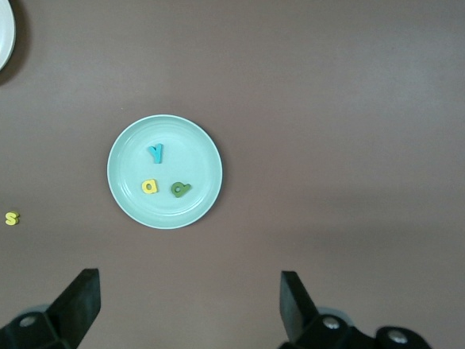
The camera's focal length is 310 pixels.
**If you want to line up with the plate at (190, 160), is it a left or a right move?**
For the plate at (190, 160), it's left.

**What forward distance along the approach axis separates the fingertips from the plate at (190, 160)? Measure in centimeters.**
About 38.5 cm.

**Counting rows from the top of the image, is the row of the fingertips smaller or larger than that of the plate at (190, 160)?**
The row number is larger for the fingertips.

